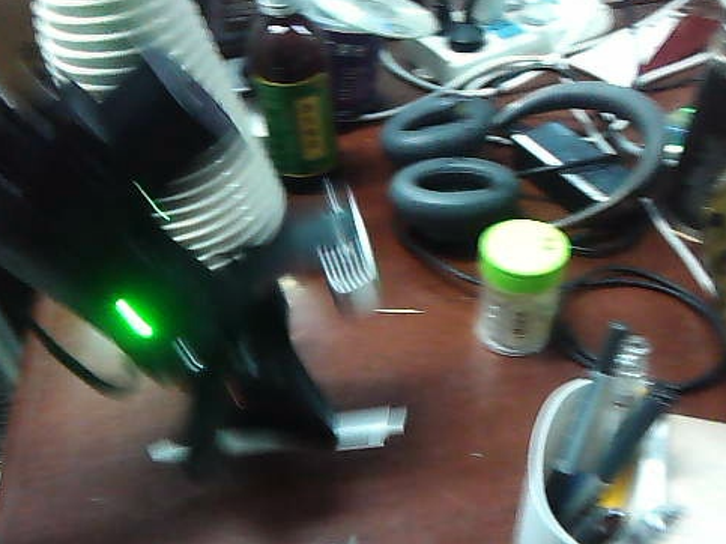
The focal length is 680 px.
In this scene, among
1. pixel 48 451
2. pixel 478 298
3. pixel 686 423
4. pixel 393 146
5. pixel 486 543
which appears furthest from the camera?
pixel 393 146

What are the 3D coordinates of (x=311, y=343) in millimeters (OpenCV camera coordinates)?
(-36, 50, 478)

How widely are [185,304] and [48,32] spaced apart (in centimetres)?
24.2

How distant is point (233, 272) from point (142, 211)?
0.049 metres

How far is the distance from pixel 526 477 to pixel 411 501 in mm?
69

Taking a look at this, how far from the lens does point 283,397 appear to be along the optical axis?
1.124ft

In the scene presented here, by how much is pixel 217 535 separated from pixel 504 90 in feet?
1.642

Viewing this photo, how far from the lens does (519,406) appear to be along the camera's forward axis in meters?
0.429

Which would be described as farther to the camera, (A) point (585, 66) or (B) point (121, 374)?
(A) point (585, 66)

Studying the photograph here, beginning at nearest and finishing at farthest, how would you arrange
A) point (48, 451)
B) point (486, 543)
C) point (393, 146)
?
point (486, 543) < point (48, 451) < point (393, 146)

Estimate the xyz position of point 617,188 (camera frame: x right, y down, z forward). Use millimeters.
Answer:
(196, -64, 528)

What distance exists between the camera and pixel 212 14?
2.343 ft

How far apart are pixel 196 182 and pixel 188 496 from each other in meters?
0.215

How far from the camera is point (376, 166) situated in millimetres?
624

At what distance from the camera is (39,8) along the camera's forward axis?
0.436 m

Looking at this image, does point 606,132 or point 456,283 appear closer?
point 456,283

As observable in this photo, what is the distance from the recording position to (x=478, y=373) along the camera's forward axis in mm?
450

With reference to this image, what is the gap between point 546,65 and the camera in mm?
691

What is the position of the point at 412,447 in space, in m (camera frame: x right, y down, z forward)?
(0.030, 0.107, 0.412)

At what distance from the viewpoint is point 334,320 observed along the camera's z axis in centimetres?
49.1

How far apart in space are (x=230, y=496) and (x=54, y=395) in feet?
0.495

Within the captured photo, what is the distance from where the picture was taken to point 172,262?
312mm

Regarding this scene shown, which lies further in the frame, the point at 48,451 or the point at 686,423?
the point at 48,451
